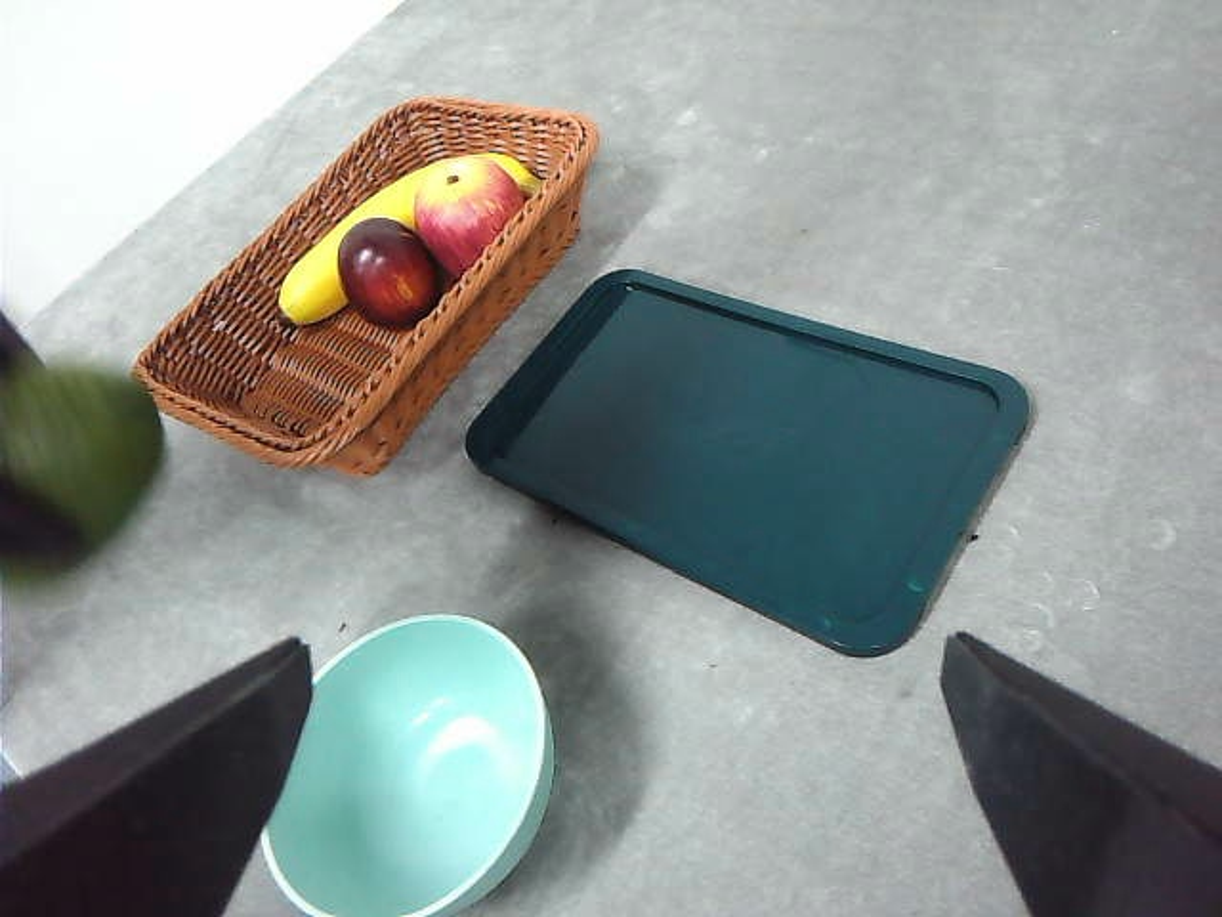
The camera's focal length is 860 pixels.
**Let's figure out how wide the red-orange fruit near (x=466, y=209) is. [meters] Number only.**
0.07

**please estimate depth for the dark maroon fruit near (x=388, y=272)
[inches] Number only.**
21

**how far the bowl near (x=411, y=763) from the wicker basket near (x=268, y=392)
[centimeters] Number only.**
29

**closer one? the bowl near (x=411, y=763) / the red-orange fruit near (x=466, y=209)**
bowl

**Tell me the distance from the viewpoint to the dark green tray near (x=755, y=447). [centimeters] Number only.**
44

